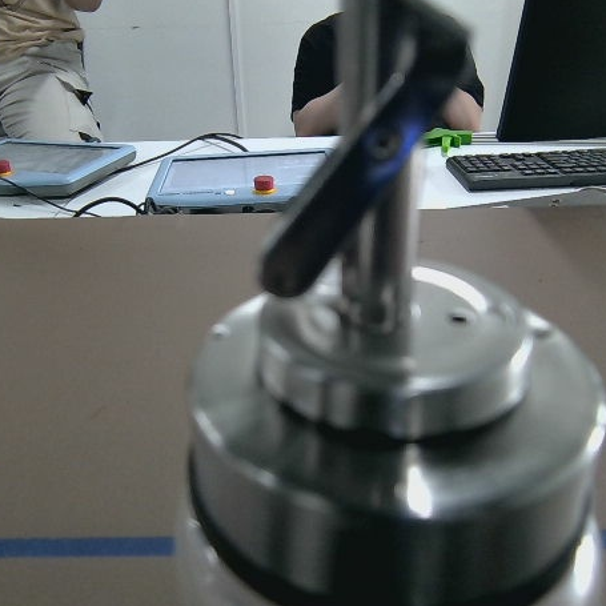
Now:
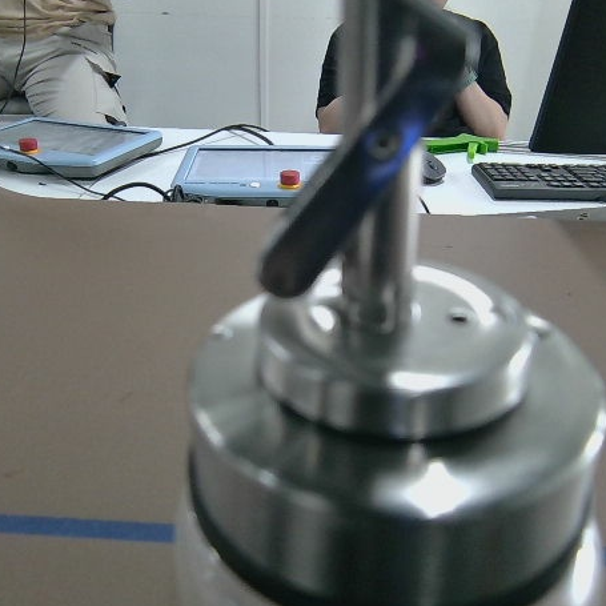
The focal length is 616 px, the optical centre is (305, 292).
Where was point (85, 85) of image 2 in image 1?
[58, 104]
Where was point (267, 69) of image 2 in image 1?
[240, 77]
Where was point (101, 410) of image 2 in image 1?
[73, 428]
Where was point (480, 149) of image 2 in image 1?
[453, 143]
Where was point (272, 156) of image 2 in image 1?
[246, 163]
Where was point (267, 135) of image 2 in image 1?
[241, 142]
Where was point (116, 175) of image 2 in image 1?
[91, 191]
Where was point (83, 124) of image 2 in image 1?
[56, 143]
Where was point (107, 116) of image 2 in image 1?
[81, 133]
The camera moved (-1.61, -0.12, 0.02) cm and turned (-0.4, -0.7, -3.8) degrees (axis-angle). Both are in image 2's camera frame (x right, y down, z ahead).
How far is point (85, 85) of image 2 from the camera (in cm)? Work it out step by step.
Same point in image 1: (58, 104)
Lens distortion: small
With the camera's turn undone = (58, 104) rotated by (0.4, 0.7, 3.8) degrees = (79, 84)
Disparity in x = 79 − 85 = -6 px, too small to triangulate
Depth by eye ≈ 145.1 cm
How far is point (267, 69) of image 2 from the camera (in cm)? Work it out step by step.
Same point in image 1: (240, 77)
Lens distortion: small
With the camera's turn undone = (240, 77) rotated by (0.4, 0.7, 3.8) degrees = (262, 69)
Disparity in x = 262 − 267 = -5 px, too small to triangulate
Depth by eye ≈ 238.6 cm
